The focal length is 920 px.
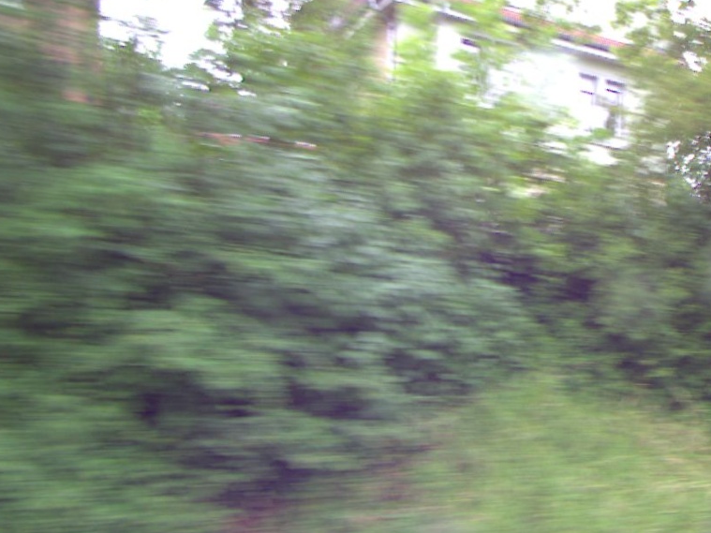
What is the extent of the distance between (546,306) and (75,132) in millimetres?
5733

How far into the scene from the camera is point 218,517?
6224 mm

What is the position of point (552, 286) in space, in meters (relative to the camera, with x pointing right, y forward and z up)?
(2.34, 10.78, -0.22)

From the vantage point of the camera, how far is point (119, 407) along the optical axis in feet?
19.8

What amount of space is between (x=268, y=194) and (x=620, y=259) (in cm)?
431

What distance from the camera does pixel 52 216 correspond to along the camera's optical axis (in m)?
5.93

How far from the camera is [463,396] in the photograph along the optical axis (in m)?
8.95

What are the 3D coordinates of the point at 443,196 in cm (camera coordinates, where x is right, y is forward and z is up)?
(87, 903, 65)

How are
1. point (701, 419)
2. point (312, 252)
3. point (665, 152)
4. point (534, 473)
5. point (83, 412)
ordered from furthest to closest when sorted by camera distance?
point (665, 152) > point (701, 419) > point (534, 473) > point (312, 252) > point (83, 412)

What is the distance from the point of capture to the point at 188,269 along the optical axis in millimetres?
6673

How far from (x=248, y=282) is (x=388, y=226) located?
2399 mm

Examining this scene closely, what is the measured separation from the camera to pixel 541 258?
10311 millimetres

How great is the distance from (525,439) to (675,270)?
12.0 feet

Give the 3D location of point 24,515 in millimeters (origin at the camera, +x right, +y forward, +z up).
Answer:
(-1841, 5306, -1352)

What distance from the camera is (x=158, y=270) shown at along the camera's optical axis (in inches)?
282

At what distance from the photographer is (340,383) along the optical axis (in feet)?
23.1

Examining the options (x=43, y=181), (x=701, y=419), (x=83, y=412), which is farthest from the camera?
(x=701, y=419)

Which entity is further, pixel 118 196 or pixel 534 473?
pixel 534 473

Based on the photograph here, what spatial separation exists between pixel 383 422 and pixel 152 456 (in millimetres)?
2012

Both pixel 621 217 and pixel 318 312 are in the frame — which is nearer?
pixel 318 312

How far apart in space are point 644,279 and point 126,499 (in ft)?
23.4

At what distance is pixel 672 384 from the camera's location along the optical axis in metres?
10.1

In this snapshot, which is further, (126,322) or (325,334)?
(325,334)
